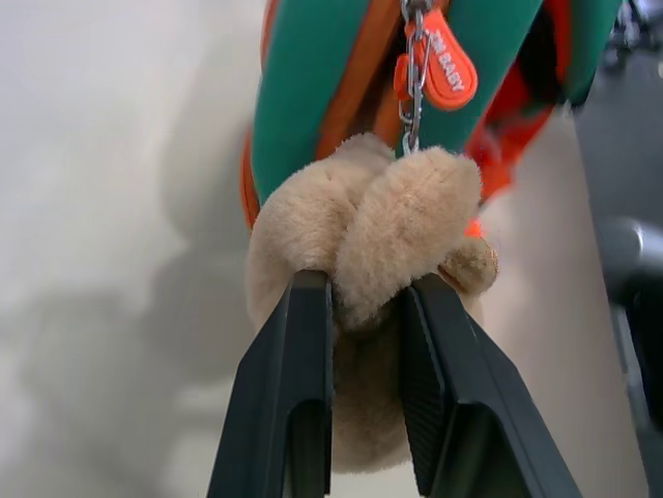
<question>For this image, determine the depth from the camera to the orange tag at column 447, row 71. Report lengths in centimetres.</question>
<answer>About 10.5 centimetres</answer>
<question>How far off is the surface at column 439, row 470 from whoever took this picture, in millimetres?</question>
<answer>About 67 millimetres</answer>
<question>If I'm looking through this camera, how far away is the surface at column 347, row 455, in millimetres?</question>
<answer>About 88 millimetres</answer>
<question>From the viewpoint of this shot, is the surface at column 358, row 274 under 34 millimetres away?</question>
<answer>Nope</answer>
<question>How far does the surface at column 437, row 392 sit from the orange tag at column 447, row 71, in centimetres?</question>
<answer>About 8.2 centimetres</answer>
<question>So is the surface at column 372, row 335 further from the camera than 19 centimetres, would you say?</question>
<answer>Nope</answer>
